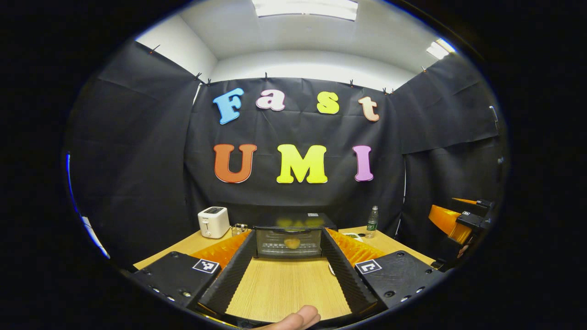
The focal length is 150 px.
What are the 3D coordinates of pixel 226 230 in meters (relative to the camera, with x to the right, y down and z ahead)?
(-0.368, 0.401, 0.703)

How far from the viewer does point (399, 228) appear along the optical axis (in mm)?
908

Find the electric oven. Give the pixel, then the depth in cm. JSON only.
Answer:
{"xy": [289, 237], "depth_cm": 51.7}

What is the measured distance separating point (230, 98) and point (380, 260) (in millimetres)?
1295

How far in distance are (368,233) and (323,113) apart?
96.8 cm

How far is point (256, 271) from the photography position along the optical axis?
397 millimetres

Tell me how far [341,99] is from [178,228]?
167.7 cm

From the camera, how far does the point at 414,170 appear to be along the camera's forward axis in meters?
0.87

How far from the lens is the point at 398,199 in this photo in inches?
35.60

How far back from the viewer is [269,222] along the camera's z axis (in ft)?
1.79

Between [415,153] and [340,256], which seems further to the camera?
[415,153]

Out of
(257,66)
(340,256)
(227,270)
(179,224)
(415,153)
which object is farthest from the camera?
(257,66)

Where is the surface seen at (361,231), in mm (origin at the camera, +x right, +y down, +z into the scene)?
(420, 433, 736)

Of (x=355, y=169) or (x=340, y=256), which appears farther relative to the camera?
(x=355, y=169)

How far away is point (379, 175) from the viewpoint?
0.95 meters

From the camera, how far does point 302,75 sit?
3.747 feet

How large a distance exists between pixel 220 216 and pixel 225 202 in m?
0.24

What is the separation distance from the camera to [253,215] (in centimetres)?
87.6
